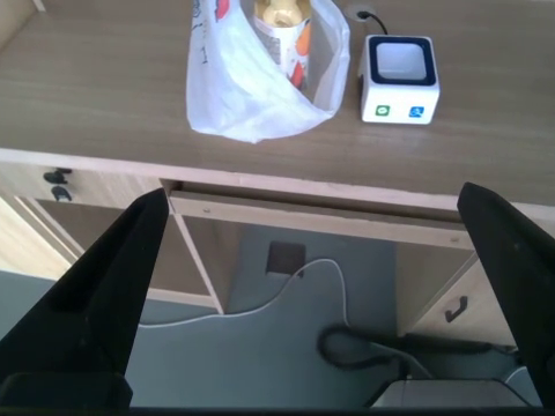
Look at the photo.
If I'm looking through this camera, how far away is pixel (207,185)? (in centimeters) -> 58.9 centimeters
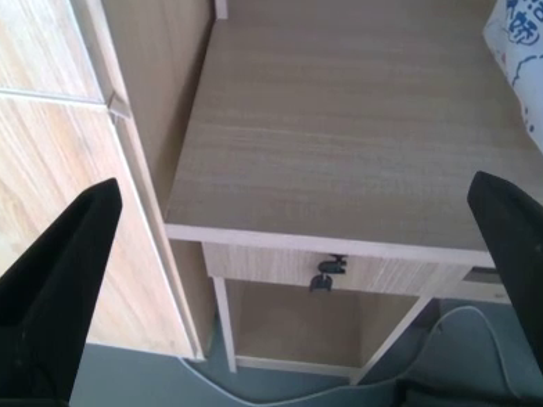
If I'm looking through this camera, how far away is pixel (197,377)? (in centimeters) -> 104.4 centimeters
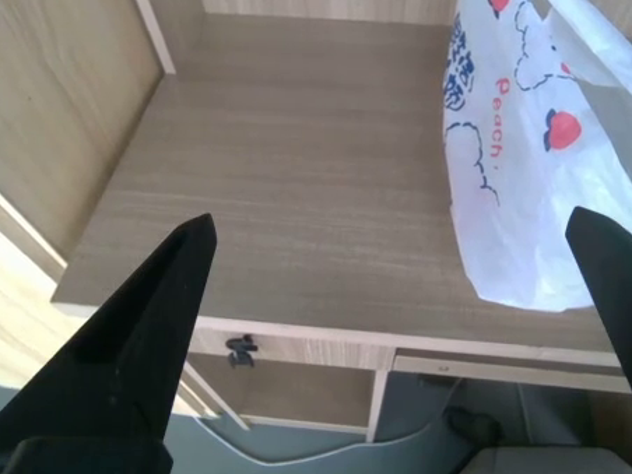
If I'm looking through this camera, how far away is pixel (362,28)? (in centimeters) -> 66.3 centimeters
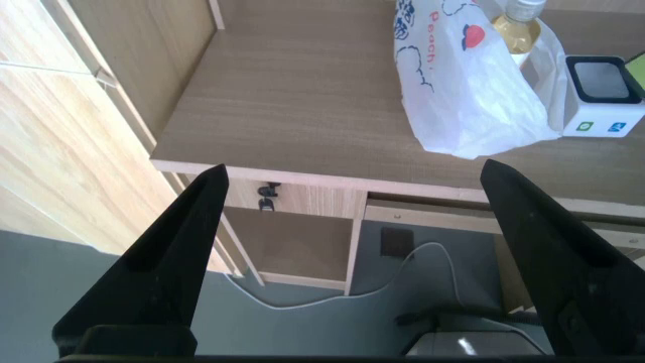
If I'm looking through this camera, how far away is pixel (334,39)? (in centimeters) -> 63.9 centimeters
